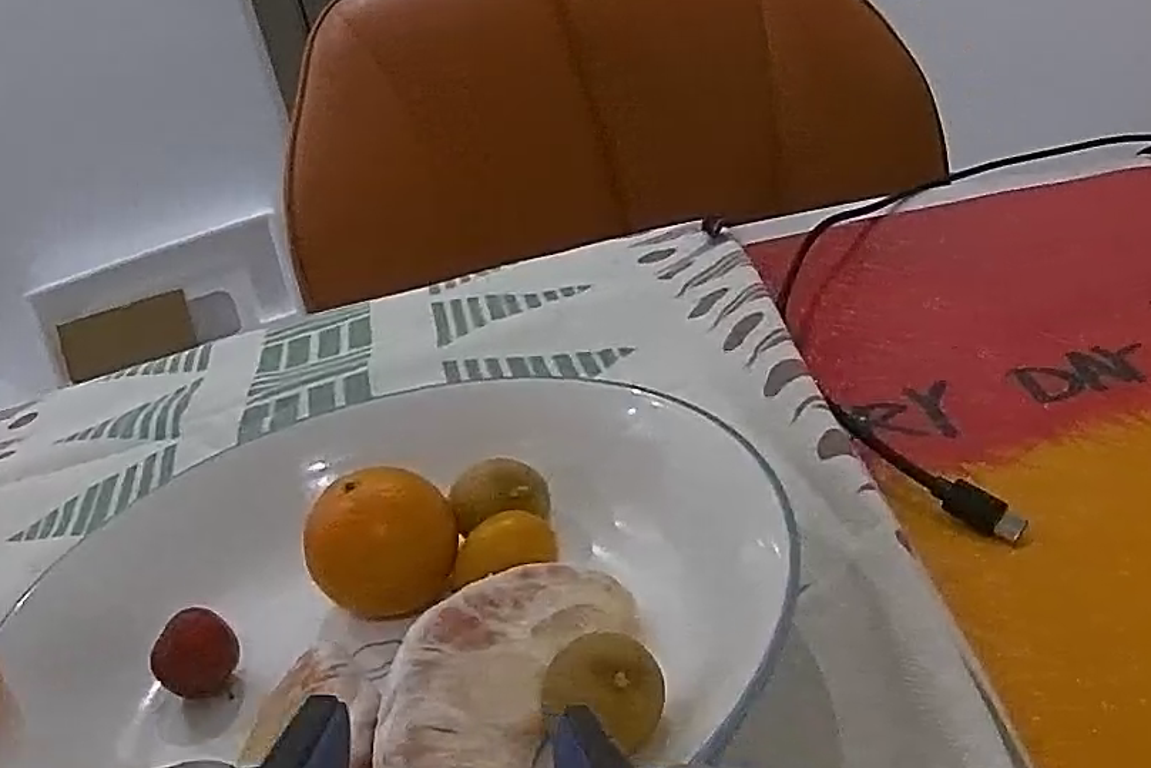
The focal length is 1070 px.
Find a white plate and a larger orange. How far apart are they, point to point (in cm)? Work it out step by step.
White plate: pixel (657, 496), depth ~ 26.9 cm
Larger orange: pixel (381, 535), depth ~ 27.6 cm
Offset across the image ~ 7.2 cm
Depth offset = 27.6 - 26.9 = 0.7 cm
Total distance = sqrt(offset across the image**2 + depth offset**2) = sqrt(7.2**2 + 0.7**2) = 7.2 cm
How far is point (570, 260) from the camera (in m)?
0.519
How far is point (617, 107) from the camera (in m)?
0.759
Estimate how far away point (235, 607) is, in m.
0.308
